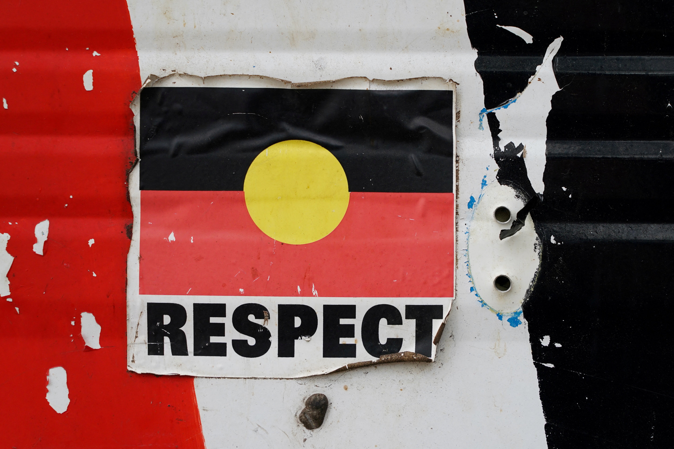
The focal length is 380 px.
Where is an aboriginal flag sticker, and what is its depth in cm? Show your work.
Position in the image: (292, 225)
Endpoints: (130, 281), (453, 168)
Apparent size = √((453 − 130)² + (281 − 168)²) = 342 px
Real size ≈ 16.0 cm
Distance from the camera = focal length × real size ÷ apparent size = 380 × 16.0 ÷ 342 = 17.8 cm
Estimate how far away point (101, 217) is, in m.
0.180
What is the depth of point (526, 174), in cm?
17.8
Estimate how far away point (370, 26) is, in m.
0.175
